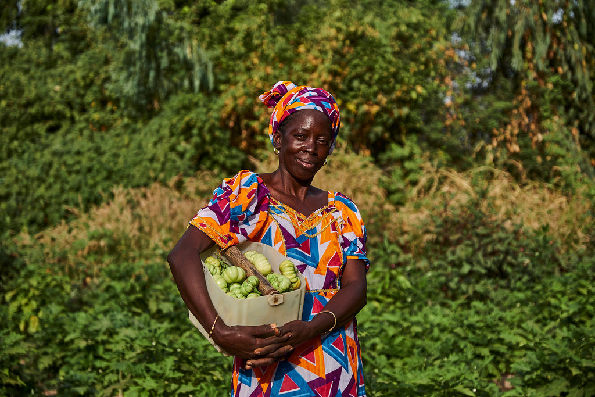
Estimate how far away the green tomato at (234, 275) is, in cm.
180.2
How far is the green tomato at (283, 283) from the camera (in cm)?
176.9
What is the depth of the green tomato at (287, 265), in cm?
185.2
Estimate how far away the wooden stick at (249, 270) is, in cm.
183.6
